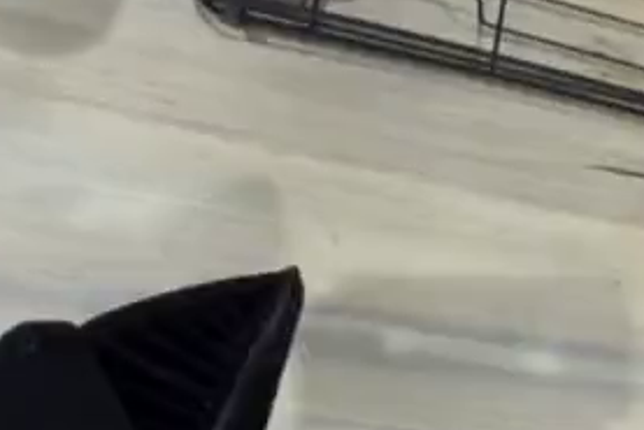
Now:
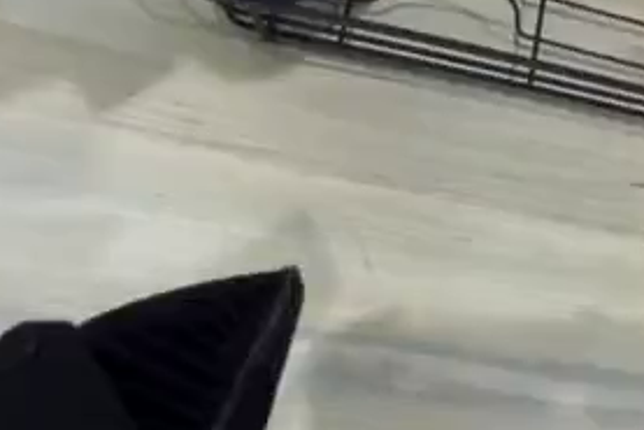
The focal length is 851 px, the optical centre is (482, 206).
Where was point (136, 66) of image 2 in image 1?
[113, 48]
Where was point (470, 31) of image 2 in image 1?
[436, 19]
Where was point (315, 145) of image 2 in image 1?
[286, 126]
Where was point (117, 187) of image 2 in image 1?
[95, 164]
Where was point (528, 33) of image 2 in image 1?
[491, 22]
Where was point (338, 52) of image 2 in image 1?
[308, 37]
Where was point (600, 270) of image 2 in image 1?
[556, 248]
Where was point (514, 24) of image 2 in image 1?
[478, 13]
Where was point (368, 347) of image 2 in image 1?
[336, 318]
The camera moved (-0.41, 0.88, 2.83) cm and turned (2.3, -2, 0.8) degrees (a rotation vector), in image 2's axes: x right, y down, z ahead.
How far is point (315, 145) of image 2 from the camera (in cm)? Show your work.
Match in image 1: (286, 126)
Lens distortion: small
Without the rotation = (286, 126) rotated by (-2.3, 2, -0.8) degrees = (317, 163)
Parallax in y = 163 - 145 = 18 px
Pixels from centre = 163 - 206 = -43 px
Depth = (focal length * move down - pixels from centre * move ahead) / parallax = (851 * 0.88 - (-43) * 2.83) / 18 = (748.88 - (-121.69)) / 18 = 870.57 / 18 = 48.4 cm
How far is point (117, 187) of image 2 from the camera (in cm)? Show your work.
Match in image 1: (95, 164)
Lens distortion: small
Without the rotation = (95, 164) rotated by (-2.3, 2, -0.8) degrees = (130, 204)
Parallax in y = 204 - 187 = 17 px
Pixels from centre = 204 - 206 = -2 px
Depth = (focal length * move down - pixels from centre * move ahead) / parallax = (851 * 0.88 - (-2) * 2.83) / 17 = (748.88 - (-5.66)) / 17 = 754.54 / 17 = 44.4 cm
